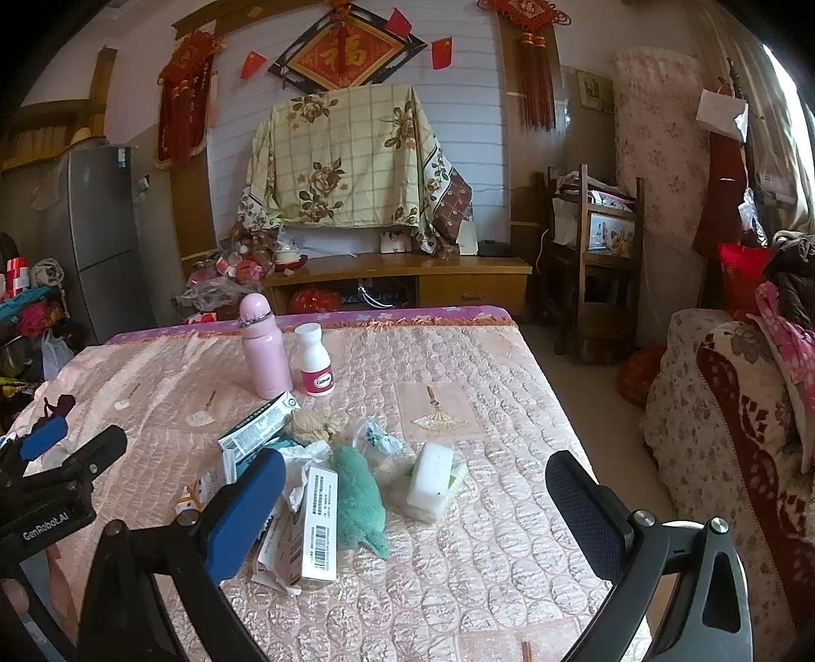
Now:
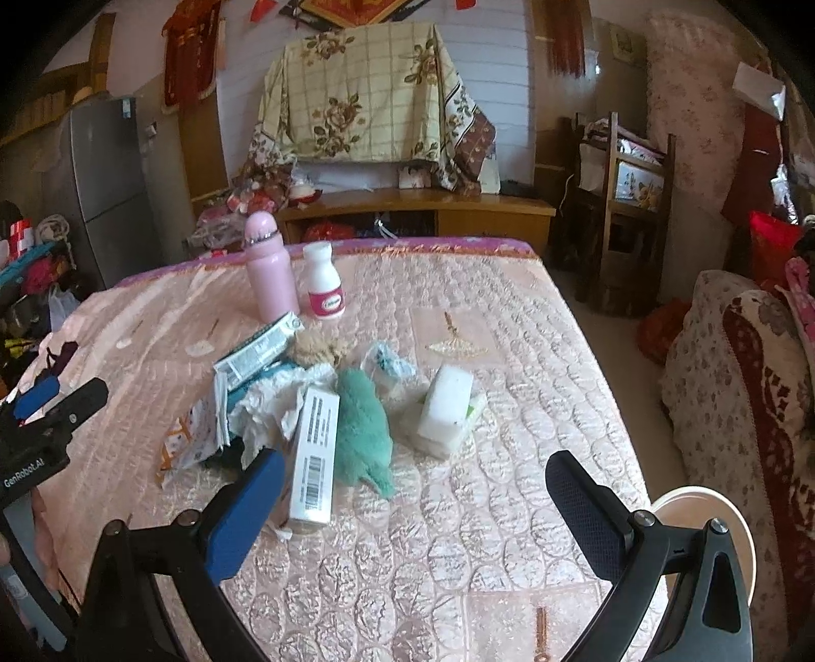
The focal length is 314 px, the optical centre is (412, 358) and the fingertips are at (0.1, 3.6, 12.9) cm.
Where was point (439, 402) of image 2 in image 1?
[424, 476]
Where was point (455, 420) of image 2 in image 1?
[438, 491]
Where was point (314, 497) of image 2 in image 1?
[321, 559]
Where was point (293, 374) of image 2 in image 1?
[293, 451]
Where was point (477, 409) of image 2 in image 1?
[458, 478]
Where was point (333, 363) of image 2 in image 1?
[328, 439]
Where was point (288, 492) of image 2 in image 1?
[299, 555]
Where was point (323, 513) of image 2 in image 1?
[330, 572]
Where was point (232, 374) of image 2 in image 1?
[236, 449]
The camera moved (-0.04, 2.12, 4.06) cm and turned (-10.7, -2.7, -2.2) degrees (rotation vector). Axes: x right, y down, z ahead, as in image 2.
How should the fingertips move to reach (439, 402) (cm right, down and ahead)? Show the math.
Match in image 1: (424, 476)
Lens distortion: too large to triangulate
Depth by eye ≈ 23.4 cm
Right of the camera = (x - centre x) × depth / focal length = (439 - 412) × 23.4 / 314 = 2.0 cm
Down from the camera = (y - centre y) × depth / focal length = (402 - 358) × 23.4 / 314 = 3.3 cm
Offset = (right, down, depth) - fingertips = (2.0, 3.3, 23.4) - (0.1, 3.6, 12.9) = (1.9, -0.3, 10.5) cm
Would closing now pinch that exact spot? no
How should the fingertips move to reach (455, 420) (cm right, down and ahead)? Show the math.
Match in image 1: (438, 491)
Lens distortion: small
Corrected for the turn = (438, 491) rotated by (10.7, 2.7, 2.2) degrees = (447, 428)
Parallax in x = 447 - 455 = -8 px, too small to triangulate
Depth by eye ≈ 22.7 cm
Right of the camera = (x - centre x) × depth / focal length = (455 - 412) × 22.7 / 314 = 3.1 cm
Down from the camera = (y - centre y) × depth / focal length = (420 - 358) × 22.7 / 314 = 4.5 cm
Offset = (right, down, depth) - fingertips = (3.1, 4.5, 22.7) - (0.1, 3.6, 12.9) = (3.0, 0.9, 9.8) cm
Would closing now pinch that exact spot? no
